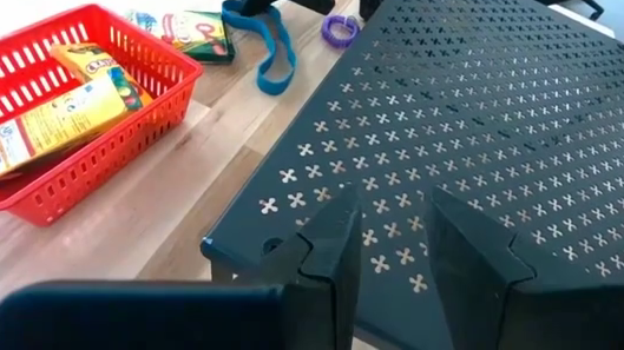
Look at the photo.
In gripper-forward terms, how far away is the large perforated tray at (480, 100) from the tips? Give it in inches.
Estimated 4.9 in.

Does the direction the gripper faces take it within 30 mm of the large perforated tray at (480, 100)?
No.

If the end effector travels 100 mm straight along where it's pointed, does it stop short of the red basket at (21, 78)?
Yes.

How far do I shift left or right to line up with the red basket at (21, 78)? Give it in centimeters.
25.8 cm to the left, roughly.

